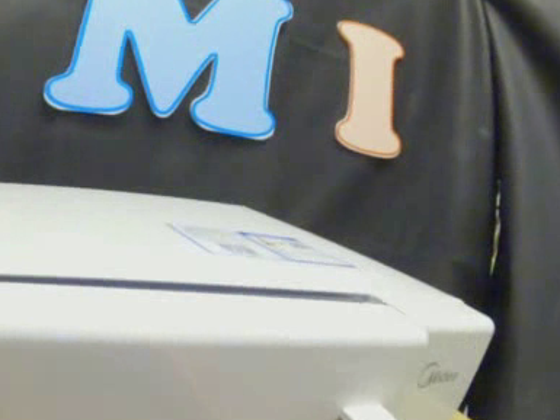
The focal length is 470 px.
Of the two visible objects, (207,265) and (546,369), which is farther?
(546,369)

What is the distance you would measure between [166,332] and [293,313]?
0.050m

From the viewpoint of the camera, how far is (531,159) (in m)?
0.961

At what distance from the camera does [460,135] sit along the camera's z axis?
104.8 centimetres

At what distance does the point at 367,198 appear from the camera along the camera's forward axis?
3.002ft

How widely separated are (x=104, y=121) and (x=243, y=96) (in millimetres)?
233

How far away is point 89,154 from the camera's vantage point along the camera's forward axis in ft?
1.857

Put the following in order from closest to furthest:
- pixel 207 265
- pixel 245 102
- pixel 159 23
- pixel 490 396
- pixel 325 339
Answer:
pixel 325 339, pixel 207 265, pixel 159 23, pixel 245 102, pixel 490 396

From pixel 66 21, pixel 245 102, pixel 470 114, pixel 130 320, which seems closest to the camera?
pixel 130 320

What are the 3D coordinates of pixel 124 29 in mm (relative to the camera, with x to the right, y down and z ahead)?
(-188, -294, 577)

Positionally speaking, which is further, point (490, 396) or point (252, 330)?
point (490, 396)

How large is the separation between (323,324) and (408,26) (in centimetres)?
103.0

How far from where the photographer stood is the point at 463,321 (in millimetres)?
212

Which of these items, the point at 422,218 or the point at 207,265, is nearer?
the point at 207,265

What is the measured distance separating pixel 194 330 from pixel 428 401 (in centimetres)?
14.2

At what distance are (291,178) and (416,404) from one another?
2.053ft

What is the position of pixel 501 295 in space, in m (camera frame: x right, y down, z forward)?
(0.507, 0.178, 0.951)

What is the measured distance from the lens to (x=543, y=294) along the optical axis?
86.5 centimetres

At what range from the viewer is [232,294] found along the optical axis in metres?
0.157

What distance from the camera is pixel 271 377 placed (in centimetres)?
14.1

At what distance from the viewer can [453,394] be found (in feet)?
0.713

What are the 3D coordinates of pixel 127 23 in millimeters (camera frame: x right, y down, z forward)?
(-184, -305, 578)

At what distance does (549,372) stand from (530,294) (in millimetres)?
186
